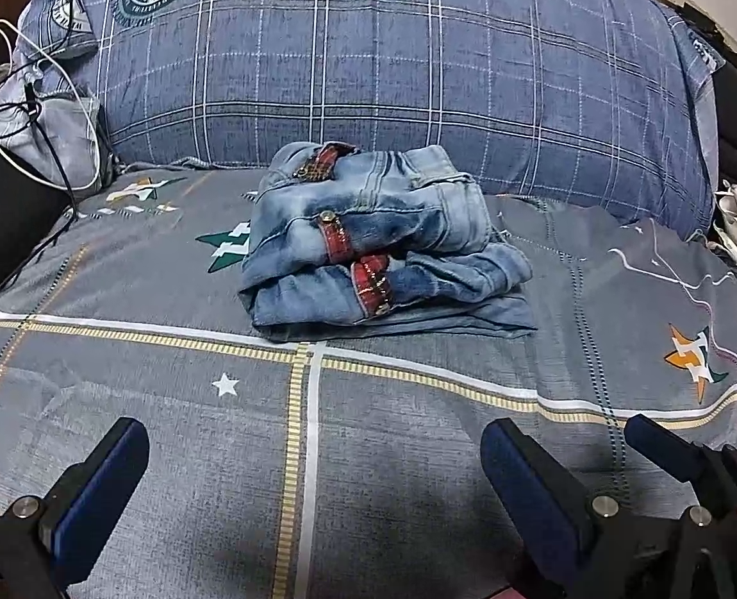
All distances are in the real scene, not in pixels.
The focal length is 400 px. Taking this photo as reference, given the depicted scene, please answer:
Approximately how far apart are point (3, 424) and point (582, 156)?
734 millimetres

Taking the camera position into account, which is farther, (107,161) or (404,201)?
(107,161)

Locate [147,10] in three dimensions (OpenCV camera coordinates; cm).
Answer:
(-28.9, -41.1, 37.7)

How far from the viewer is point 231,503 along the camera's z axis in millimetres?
184

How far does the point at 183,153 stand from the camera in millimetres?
482

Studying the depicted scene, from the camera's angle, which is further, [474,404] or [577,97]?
[577,97]

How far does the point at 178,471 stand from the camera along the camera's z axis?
0.19 meters

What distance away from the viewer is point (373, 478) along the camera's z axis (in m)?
0.21

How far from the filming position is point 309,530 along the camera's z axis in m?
0.18

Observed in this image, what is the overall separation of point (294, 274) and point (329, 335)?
0.165 ft

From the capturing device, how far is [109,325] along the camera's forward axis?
0.25 metres

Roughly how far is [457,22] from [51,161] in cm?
55.5

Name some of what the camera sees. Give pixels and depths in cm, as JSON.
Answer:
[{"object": "grey patterned bedsheet", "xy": [189, 438], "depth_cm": 20.6}, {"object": "large blue plaid pillow", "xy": [381, 34], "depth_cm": 43.7}]

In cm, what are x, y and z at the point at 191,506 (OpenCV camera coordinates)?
(-9.2, 11.3, 17.7)

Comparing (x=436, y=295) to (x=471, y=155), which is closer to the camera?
(x=436, y=295)

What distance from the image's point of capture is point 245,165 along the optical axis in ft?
1.65

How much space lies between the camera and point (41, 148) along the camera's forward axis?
1.069 ft

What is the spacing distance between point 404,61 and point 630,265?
0.38m
